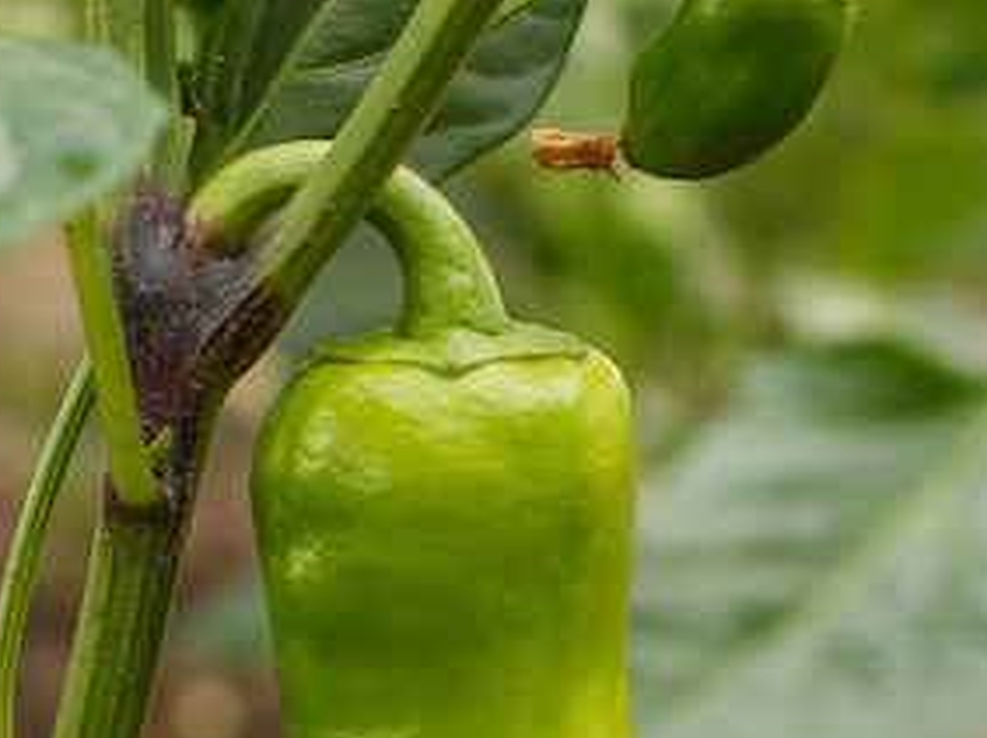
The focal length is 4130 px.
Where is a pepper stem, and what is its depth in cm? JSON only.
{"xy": [306, 253], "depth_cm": 46.2}
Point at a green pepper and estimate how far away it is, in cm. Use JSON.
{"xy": [474, 732], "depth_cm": 47.9}
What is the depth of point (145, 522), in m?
0.471
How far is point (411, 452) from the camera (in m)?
0.461
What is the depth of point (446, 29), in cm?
45.1
